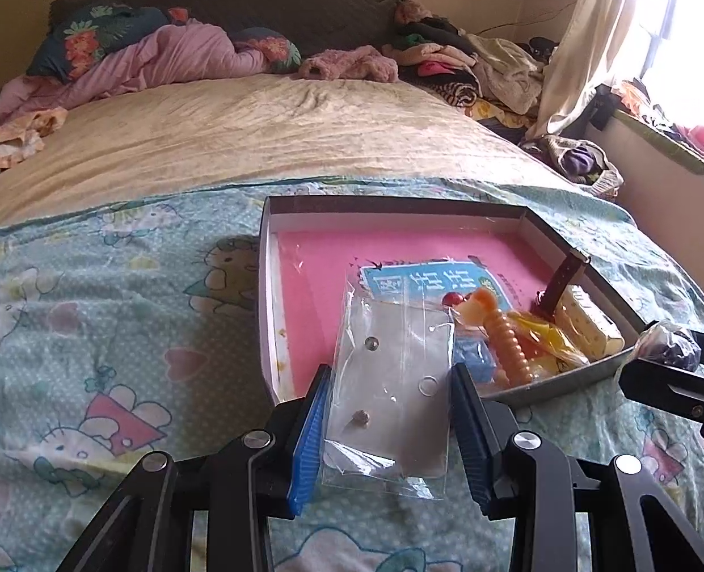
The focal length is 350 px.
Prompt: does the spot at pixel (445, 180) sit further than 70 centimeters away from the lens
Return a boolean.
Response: False

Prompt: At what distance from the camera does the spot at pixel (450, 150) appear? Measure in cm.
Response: 65.1 centimeters.

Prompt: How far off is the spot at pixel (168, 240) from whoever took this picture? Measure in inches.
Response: 11.6 inches.

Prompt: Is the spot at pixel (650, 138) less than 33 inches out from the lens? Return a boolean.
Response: False

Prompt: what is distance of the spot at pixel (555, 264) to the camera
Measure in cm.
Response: 33.5 centimeters.

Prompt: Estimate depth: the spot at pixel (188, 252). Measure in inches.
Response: 11.2 inches.

